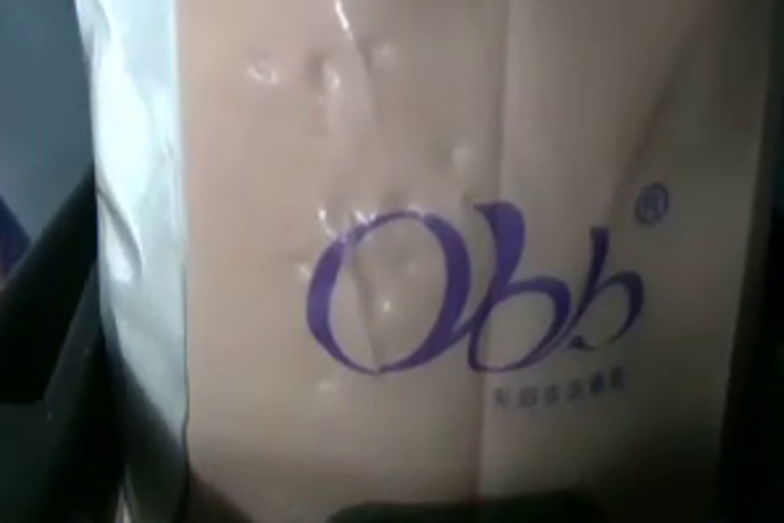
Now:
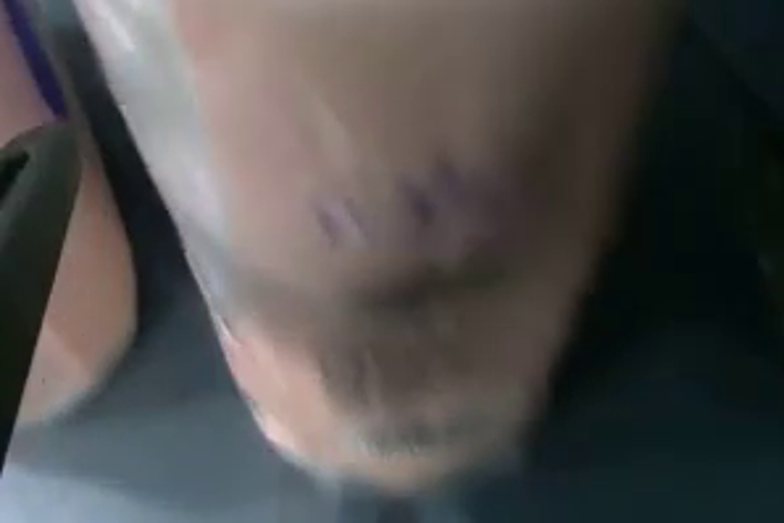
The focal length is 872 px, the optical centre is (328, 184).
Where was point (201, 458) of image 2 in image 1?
out of view
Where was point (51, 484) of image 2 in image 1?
out of view
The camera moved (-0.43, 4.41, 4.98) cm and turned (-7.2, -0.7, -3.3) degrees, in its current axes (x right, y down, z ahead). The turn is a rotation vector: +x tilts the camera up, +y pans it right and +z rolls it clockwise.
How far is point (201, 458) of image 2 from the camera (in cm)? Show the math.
Same point in image 1: out of view, so can't triangulate
Depth ≈ 21.6 cm
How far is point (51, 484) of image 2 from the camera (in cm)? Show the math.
Same point in image 1: out of view, so can't triangulate
Depth ≈ 21.5 cm
